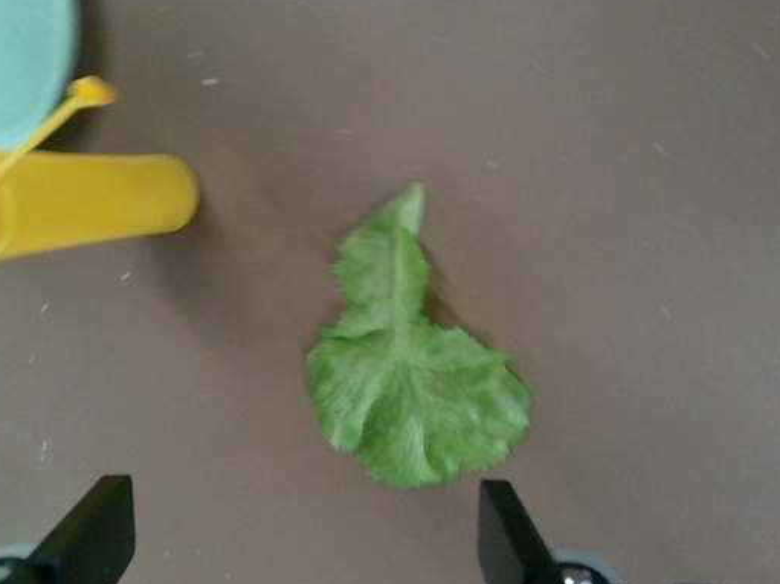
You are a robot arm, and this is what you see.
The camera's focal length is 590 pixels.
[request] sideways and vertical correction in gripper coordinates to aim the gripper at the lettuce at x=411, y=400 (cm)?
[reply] In gripper coordinates, pointing the fingers straight at the lettuce at x=411, y=400 calls for a shift of 4.6cm right and 2.9cm down.
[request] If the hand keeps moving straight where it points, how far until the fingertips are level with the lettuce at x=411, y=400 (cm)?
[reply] 16.5cm ahead.
